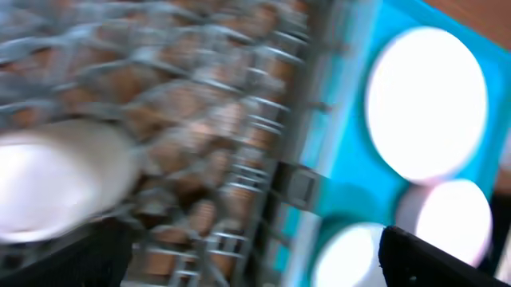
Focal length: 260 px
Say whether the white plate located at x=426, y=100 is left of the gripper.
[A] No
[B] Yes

[A]

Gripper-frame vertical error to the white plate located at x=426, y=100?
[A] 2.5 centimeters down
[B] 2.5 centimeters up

[A]

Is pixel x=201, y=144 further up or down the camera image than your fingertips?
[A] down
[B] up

[B]

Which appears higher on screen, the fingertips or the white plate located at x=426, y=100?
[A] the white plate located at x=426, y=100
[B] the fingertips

[A]

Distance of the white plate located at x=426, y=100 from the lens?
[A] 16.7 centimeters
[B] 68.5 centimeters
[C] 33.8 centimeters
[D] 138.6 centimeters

[C]

